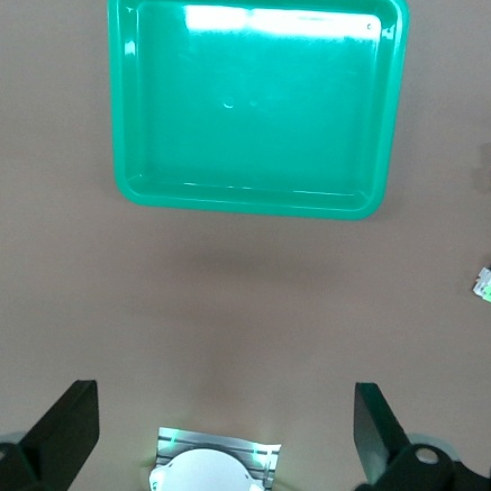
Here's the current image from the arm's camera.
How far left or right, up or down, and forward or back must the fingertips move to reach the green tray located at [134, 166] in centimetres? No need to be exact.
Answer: 14 left, then 10 up, then 40 forward
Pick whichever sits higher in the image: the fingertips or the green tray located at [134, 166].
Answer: the green tray located at [134, 166]
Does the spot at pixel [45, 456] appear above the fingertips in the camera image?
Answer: no
